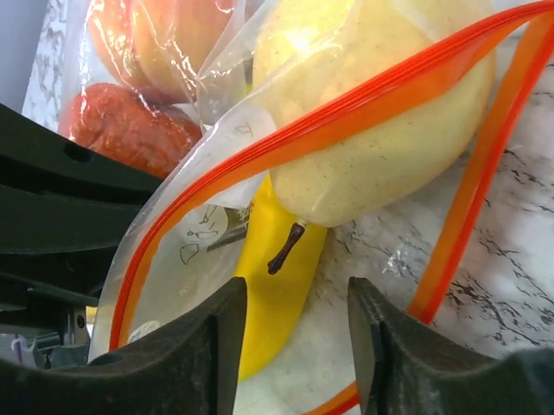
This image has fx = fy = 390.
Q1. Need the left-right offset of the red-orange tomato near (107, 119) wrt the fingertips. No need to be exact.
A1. It's 9 cm left.

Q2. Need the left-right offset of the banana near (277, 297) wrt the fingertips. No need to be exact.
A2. It's 1 cm left.

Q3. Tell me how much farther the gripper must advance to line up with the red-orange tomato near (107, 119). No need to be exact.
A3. About 8 cm along the axis.

